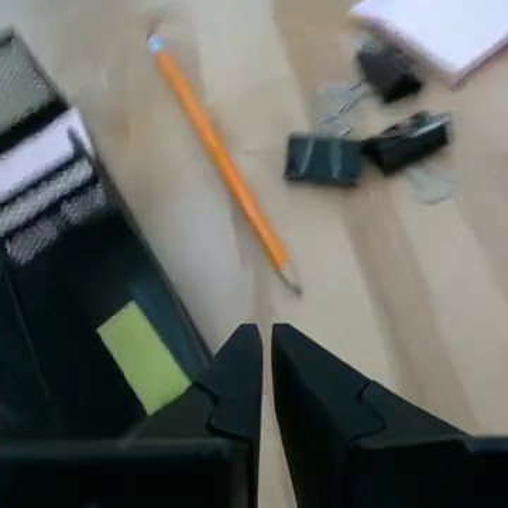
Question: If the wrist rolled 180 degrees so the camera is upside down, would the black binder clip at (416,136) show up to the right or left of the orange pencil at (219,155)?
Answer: left

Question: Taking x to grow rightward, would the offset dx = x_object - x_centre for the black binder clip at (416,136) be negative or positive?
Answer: positive

